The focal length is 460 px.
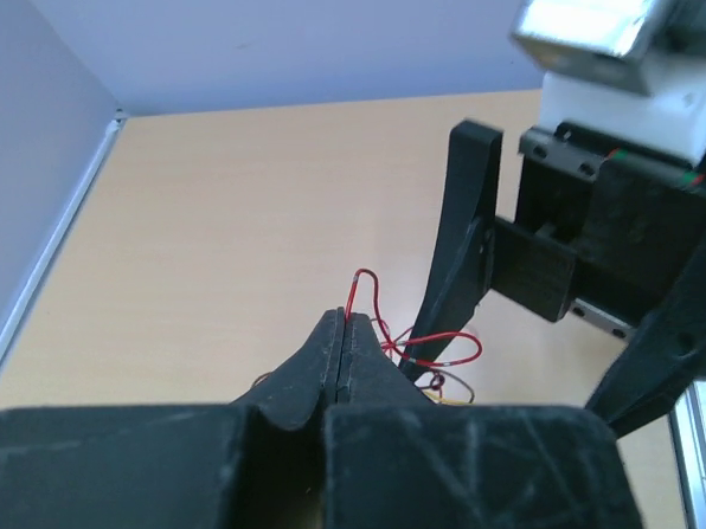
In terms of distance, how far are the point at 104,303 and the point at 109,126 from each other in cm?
33.4

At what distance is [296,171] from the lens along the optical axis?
0.61m

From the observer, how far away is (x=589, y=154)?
170mm

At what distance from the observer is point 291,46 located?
0.63 metres

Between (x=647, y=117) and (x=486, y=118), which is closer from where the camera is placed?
(x=647, y=117)

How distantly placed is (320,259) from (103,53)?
0.47m

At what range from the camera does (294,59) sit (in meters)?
0.64

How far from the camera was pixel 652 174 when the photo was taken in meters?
0.15

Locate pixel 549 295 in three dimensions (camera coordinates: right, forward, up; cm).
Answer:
(9.5, 22.1, -1.5)

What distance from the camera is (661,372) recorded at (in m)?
0.15

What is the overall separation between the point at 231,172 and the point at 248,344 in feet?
0.84

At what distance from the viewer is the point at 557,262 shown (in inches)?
8.09

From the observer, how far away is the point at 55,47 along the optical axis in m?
0.65

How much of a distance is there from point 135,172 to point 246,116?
18.0 centimetres

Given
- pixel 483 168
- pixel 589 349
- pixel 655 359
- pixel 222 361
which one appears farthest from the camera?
pixel 222 361

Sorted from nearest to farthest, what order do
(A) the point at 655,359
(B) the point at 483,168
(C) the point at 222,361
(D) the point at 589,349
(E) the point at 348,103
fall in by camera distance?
(A) the point at 655,359
(B) the point at 483,168
(D) the point at 589,349
(C) the point at 222,361
(E) the point at 348,103

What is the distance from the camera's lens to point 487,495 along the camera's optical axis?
0.03 m

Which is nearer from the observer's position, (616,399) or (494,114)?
(616,399)

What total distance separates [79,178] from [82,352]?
291 mm

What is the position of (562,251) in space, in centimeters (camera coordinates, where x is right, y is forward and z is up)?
(9.2, 20.0, 0.6)

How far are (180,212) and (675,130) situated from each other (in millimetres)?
577

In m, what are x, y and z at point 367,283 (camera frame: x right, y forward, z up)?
(0.016, 0.504, -0.021)
